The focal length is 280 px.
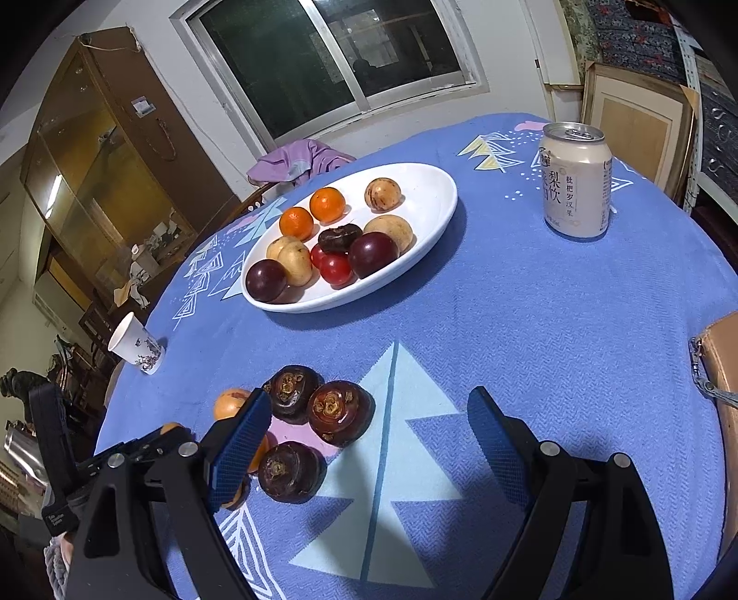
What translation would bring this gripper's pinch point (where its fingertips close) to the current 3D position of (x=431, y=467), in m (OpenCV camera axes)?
(0.033, 0.048, 0.010)

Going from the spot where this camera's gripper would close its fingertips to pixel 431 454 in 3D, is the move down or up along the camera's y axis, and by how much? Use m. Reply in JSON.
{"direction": "down", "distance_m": 0.043}

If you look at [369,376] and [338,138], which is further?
[338,138]

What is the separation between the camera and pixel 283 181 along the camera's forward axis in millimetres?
1038

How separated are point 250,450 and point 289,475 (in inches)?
2.84

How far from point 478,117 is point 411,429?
568mm

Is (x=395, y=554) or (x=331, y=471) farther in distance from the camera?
(x=331, y=471)

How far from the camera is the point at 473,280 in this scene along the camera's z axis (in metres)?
0.214

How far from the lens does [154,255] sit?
1.257 metres

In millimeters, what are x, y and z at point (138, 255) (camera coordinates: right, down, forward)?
(-1117, -288, 1004)

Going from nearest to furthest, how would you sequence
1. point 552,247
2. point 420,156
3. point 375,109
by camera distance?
1. point 552,247
2. point 420,156
3. point 375,109

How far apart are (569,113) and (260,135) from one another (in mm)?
1598

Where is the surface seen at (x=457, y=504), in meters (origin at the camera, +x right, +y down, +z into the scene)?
(0.046, 0.099, 0.120)

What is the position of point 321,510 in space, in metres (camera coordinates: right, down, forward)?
(-0.030, 0.120, 0.143)

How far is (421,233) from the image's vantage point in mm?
264

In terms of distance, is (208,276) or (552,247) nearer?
(552,247)

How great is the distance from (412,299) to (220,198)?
4.621 feet

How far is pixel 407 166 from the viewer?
32.7 centimetres

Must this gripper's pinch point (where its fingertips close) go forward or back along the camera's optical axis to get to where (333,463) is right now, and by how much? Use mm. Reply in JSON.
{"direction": "forward", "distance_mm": 34}

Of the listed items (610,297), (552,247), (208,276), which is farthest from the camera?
(208,276)

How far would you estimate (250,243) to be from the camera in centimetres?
44.9

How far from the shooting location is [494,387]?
155 millimetres

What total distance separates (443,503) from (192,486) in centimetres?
12.3

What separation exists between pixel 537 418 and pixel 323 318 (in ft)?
0.628

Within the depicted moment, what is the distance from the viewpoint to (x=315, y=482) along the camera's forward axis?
15.2 centimetres

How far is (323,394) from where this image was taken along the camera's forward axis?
175 millimetres

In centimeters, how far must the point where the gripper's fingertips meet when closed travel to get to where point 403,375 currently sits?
6.0
